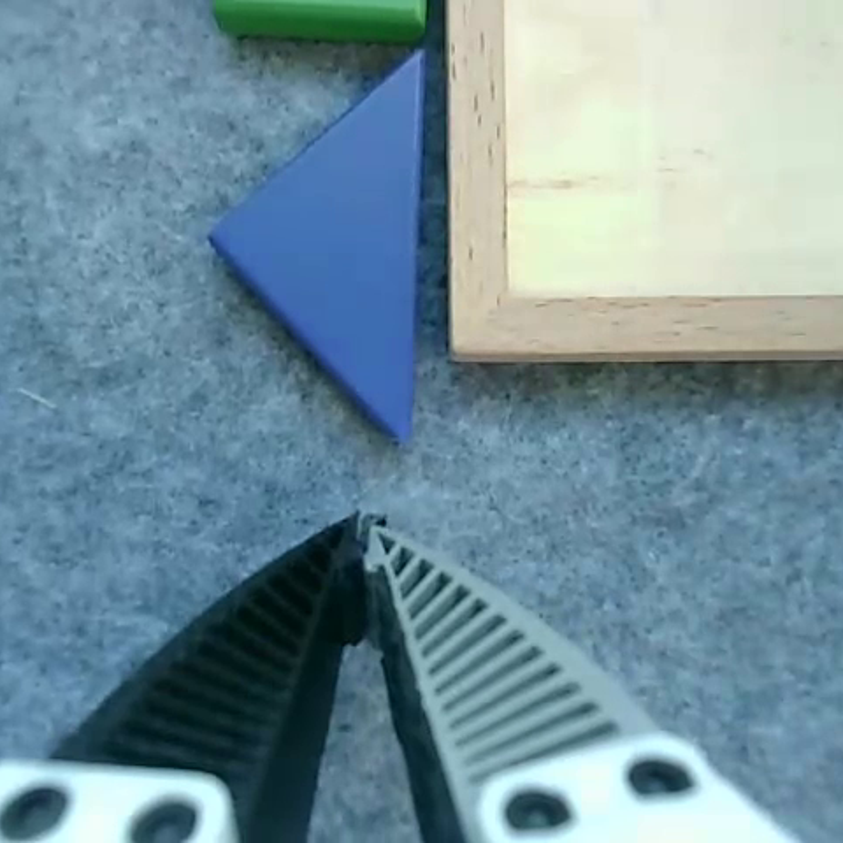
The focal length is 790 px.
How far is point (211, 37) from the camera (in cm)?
14.0
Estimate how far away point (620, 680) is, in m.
0.132
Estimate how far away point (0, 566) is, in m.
0.132
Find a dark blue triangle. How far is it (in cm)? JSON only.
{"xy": [345, 283], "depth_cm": 12.7}
